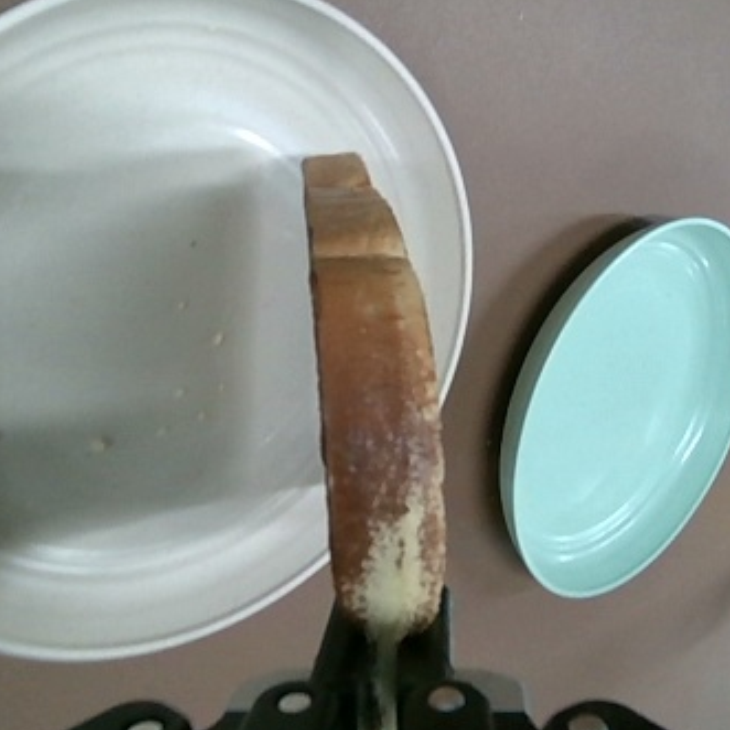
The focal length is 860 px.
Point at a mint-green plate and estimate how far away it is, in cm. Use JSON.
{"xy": [629, 395], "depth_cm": 44.9}
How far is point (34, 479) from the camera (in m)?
0.24
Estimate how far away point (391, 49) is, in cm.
29.0
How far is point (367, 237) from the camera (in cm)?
15.5
